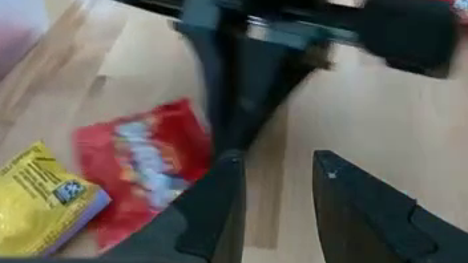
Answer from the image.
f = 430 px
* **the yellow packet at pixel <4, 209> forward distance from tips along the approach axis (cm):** 6.8
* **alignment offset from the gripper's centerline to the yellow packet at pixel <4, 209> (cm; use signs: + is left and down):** [+11.8, +6.1]
